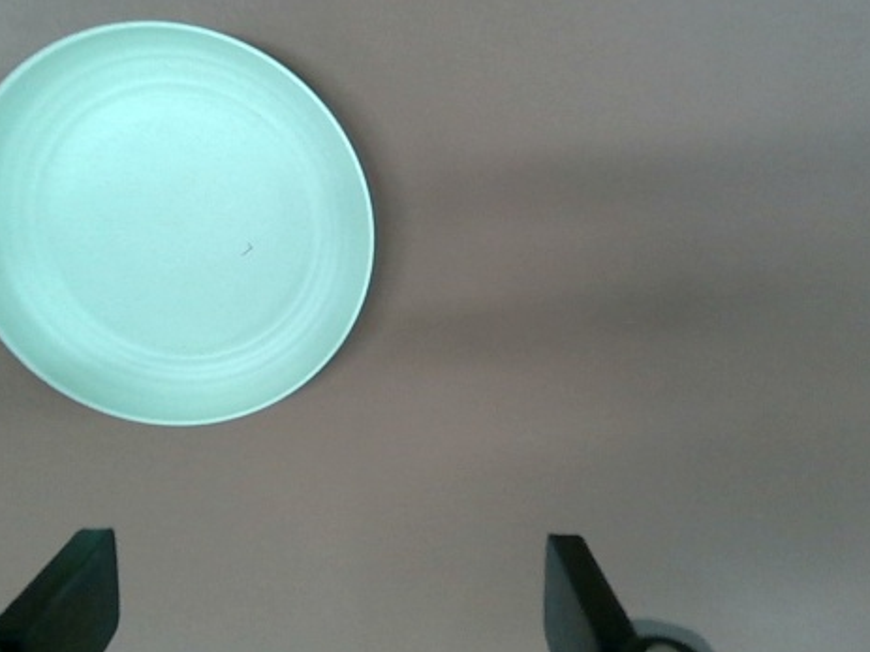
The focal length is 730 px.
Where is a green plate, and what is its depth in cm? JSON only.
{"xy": [166, 217], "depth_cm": 41.6}
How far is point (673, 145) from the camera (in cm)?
42.0
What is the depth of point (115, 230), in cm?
41.6
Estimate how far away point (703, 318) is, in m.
0.452
